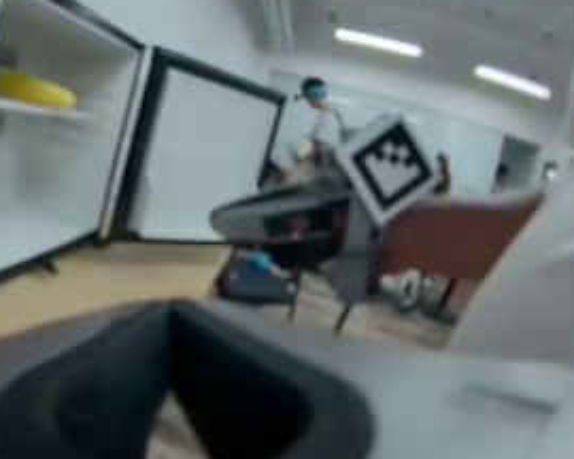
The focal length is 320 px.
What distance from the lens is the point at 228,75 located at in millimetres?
696

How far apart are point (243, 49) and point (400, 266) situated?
477.4 centimetres

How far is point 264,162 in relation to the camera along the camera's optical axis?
0.883m

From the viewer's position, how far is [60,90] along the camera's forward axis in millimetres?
407

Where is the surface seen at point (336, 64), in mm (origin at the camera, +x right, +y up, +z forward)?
(960, 2625, 5037)

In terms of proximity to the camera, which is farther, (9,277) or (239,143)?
(239,143)

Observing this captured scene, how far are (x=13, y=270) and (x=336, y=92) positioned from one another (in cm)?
542.1

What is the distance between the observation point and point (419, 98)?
499.7 cm

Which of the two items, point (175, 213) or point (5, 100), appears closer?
point (5, 100)

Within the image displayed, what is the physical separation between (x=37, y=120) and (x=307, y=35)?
5.431 m

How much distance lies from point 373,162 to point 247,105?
1.966 feet

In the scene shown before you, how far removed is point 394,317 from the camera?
9.412ft

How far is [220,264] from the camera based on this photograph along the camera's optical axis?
86.2cm

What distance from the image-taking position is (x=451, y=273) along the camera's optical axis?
30.2 cm

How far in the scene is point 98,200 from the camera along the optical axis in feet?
2.045

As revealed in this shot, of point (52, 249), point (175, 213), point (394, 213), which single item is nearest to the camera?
point (394, 213)

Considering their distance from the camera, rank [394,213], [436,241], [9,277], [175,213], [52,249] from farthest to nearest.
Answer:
[175,213] → [52,249] → [9,277] → [436,241] → [394,213]

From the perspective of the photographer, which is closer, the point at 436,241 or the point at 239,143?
the point at 436,241

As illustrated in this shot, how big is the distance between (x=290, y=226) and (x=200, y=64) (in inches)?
21.26

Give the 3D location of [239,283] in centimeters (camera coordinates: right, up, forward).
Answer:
(-21.8, -26.2, 157.0)

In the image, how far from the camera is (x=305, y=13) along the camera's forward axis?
4.794m

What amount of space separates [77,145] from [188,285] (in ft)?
1.332

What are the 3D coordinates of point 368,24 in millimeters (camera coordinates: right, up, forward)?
(1554, 3196, 4781)
